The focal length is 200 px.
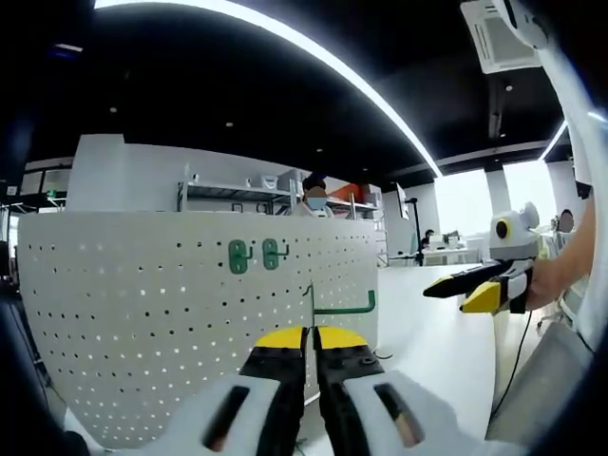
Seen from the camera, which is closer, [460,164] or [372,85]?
[372,85]

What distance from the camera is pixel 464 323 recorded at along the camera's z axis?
1.582 ft

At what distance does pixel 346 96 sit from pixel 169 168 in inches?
98.80

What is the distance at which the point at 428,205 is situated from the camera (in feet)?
16.433

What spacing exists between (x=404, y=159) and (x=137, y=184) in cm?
508.5

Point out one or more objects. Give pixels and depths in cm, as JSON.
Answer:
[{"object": "pegboard", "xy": [170, 314], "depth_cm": 17.9}]

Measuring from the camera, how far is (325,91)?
79.76 inches

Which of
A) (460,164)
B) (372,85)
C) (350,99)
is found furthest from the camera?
(460,164)

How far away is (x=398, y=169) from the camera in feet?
15.108

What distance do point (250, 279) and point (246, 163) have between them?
310.9cm

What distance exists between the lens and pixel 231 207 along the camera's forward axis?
274.5 cm

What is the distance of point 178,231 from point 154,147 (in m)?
2.852

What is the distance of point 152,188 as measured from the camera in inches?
77.63

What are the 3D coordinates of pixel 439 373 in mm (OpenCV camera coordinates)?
(304, 325, 297)

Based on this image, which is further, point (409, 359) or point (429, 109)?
point (429, 109)

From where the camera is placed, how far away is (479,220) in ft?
12.975

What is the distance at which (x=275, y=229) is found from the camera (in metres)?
0.296

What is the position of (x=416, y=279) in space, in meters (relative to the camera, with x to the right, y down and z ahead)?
(0.788, 0.344, 1.263)
